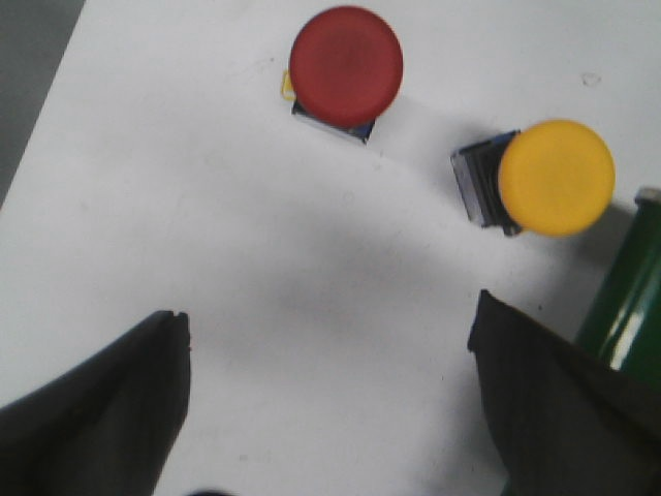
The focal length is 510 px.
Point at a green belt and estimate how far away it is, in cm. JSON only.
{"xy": [630, 300], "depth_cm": 18.2}
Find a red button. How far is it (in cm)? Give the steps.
Position in the image: (346, 64)
Endpoints: (293, 46), (399, 89)
Span in the image = √((399 - 293)² + (89 - 46)²) = 114 px
Physical span ≈ 3.9 cm
Depth = focal length × physical span / span in the image = 510 × 3.9 / 114 = 17.4 cm
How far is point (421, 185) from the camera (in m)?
0.248
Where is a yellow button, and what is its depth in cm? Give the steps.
Position in the image: (555, 176)
Endpoints: (522, 130), (554, 235)
Span in the image = √((554 - 522)² + (235 - 130)²) = 110 px
Physical span ≈ 3.7 cm
Depth = focal length × physical span / span in the image = 510 × 3.7 / 110 = 17.2 cm
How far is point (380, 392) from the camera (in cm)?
25.2
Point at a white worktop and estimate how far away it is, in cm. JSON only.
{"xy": [259, 259], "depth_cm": 24.9}
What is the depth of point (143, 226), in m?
0.247
